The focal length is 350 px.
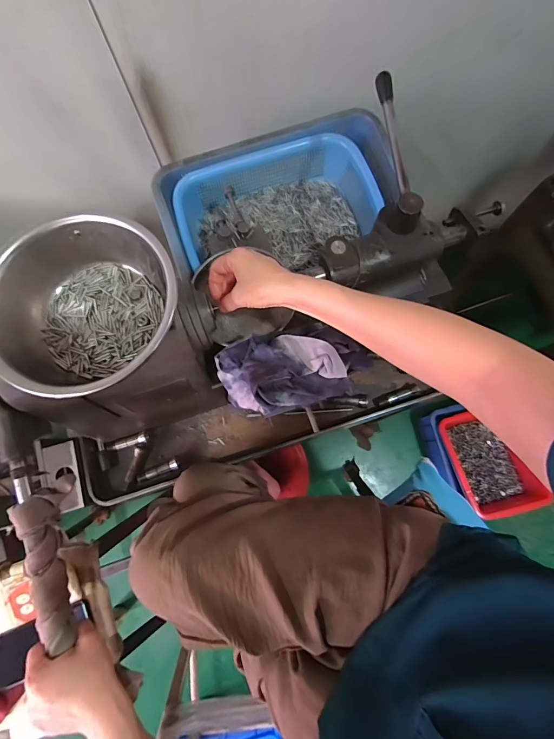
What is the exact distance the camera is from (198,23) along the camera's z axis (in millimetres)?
520

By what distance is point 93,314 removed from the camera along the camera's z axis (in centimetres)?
37.6

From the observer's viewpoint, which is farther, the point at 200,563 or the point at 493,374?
the point at 200,563

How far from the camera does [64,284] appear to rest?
38.4 cm

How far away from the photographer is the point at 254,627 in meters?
0.367

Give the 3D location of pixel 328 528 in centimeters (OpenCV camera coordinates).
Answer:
(6.1, 18.8, 41.3)

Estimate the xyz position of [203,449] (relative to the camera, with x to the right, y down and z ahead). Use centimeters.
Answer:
(-13.2, 14.3, 62.5)

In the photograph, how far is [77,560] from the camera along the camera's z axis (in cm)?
60.4

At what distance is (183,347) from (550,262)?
813 millimetres

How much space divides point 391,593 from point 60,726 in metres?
0.346

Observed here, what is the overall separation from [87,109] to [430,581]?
2.809 ft

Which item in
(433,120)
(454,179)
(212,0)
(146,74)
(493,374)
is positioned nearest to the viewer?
(493,374)

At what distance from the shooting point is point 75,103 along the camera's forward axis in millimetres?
588

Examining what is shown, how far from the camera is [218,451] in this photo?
62.6 cm

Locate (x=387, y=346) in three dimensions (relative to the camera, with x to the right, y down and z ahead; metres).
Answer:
(0.106, -0.022, 0.334)

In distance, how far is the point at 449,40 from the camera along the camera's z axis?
0.706 metres

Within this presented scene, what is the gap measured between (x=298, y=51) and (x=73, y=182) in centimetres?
52.2

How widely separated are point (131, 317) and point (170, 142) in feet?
1.665

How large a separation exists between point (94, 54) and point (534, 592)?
81.3 centimetres

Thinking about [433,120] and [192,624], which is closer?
[192,624]

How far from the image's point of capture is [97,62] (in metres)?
0.532

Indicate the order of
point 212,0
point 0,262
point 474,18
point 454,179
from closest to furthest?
point 0,262
point 212,0
point 474,18
point 454,179

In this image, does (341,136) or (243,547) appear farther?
(341,136)
